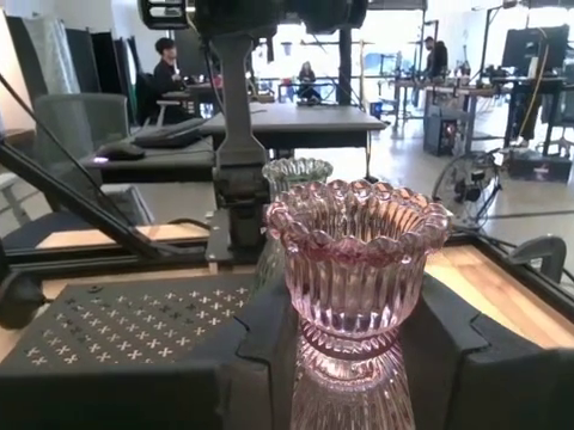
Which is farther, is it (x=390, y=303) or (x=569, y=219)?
(x=569, y=219)

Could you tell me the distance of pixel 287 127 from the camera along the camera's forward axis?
0.976 metres

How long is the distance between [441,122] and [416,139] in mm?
713

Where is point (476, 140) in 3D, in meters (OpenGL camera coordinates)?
(2.253, 0.887, -4.501)

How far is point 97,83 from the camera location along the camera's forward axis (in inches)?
209.45

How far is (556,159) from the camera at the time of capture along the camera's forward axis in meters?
3.760

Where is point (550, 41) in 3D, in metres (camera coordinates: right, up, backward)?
(2.738, 1.806, -3.893)

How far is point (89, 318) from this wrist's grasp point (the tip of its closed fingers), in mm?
196

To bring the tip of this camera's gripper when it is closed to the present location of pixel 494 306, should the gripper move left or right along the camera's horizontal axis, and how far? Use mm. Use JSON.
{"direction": "right", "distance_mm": 242}

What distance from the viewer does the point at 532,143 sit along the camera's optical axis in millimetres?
4345

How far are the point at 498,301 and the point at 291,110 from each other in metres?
0.933

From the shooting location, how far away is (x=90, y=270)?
57.4 cm

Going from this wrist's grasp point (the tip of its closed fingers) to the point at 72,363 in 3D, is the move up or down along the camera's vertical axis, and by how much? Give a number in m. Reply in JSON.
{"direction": "down", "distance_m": 0.058}

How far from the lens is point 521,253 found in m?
0.530

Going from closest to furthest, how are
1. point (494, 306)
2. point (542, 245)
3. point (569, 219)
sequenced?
point (494, 306), point (542, 245), point (569, 219)

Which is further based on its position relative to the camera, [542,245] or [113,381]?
[542,245]

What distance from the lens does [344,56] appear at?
1.366 metres

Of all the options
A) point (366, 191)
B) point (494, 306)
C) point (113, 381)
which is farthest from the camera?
point (494, 306)

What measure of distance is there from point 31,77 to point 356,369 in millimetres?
5748

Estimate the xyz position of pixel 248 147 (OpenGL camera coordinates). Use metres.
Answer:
(-0.054, 0.095, -0.554)

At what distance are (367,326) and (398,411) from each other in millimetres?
28

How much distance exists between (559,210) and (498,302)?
319.4cm

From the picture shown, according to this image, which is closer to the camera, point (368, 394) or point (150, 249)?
point (368, 394)

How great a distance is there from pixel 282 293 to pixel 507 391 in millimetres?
47

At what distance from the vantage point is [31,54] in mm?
4631

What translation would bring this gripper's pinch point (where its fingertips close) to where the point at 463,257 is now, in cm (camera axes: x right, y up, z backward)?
(26.1, -4.7, -48.4)

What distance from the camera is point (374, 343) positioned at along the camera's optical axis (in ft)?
0.269
